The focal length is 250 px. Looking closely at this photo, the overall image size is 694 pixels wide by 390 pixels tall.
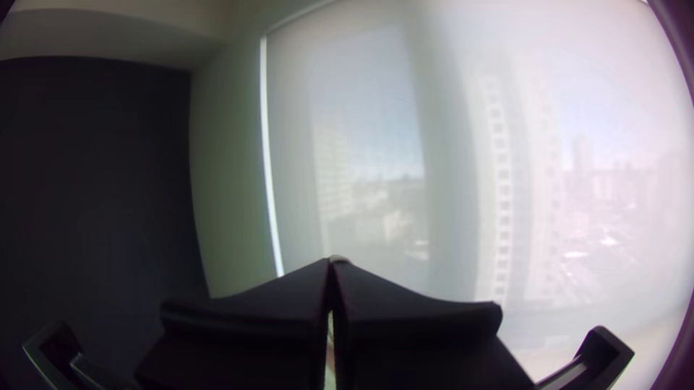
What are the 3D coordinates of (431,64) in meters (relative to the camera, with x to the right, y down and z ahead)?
(0.253, -0.337, 0.517)

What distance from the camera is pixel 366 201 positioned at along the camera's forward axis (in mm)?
645

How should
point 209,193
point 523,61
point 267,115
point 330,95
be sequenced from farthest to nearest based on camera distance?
point 209,193 → point 267,115 → point 330,95 → point 523,61

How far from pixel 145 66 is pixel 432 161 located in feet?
3.99

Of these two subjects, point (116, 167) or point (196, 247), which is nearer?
point (116, 167)

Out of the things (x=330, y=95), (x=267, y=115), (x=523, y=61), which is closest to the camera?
(x=523, y=61)

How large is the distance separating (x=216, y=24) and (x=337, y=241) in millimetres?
1007

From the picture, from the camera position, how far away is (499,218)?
0.47 meters

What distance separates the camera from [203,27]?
0.74 m

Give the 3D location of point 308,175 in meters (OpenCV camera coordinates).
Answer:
(-0.062, -0.073, 0.733)

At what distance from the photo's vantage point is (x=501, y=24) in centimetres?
39.3

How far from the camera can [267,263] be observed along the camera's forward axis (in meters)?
0.85

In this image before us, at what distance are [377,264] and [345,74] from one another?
532 mm

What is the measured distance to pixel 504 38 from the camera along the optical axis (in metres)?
0.40

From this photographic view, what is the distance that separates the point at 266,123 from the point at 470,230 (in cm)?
69.8

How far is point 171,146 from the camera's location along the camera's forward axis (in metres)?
0.97

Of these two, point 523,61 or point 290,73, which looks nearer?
point 523,61

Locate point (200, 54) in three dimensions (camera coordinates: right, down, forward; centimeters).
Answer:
(-58.2, -65.8, 87.6)

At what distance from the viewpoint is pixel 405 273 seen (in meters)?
0.60

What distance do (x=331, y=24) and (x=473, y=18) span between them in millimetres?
428

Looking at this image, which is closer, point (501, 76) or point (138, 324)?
point (501, 76)

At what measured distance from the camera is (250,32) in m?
0.81

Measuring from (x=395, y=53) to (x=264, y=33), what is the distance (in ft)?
1.76
